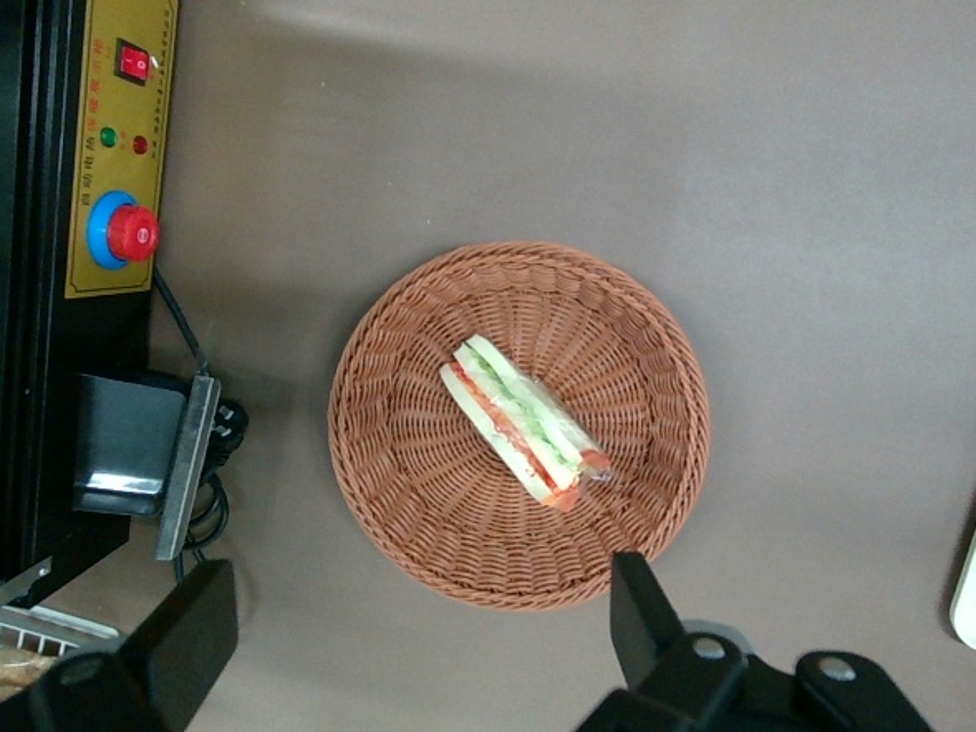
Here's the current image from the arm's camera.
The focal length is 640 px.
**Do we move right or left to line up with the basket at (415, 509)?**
Left.

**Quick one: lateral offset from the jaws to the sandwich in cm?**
Right 2.1 centimeters.

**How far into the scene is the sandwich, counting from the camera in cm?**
Approximately 44.3 centimeters.

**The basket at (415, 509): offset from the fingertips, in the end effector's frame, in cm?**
Left 7.2 centimeters / down 15.0 centimeters / forward 36.1 centimeters.

